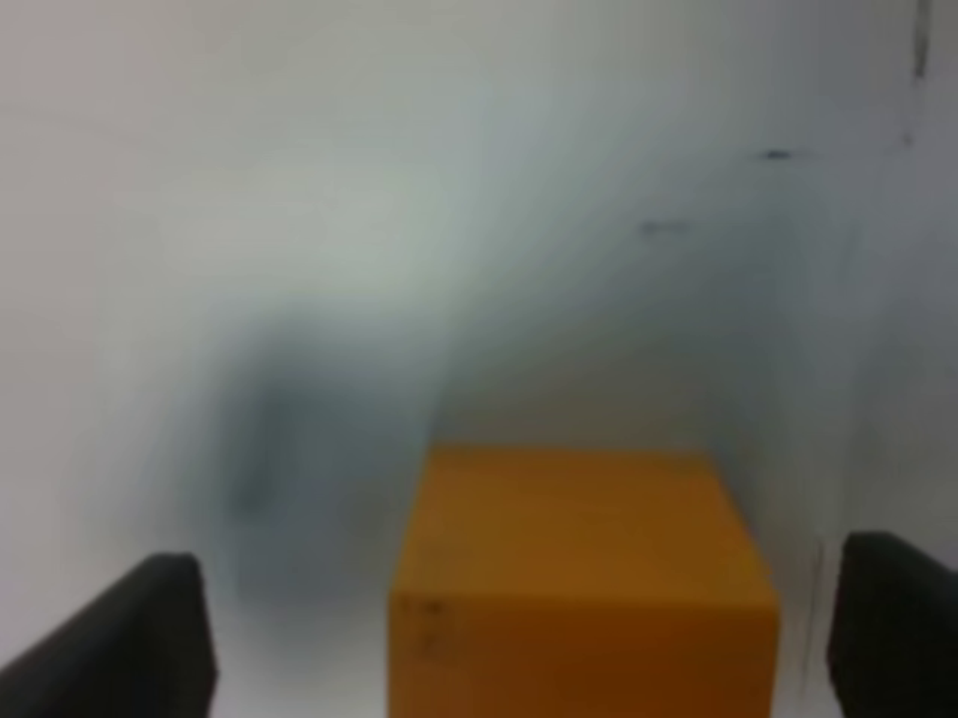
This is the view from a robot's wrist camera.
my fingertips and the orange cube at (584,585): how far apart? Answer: 0.025 metres
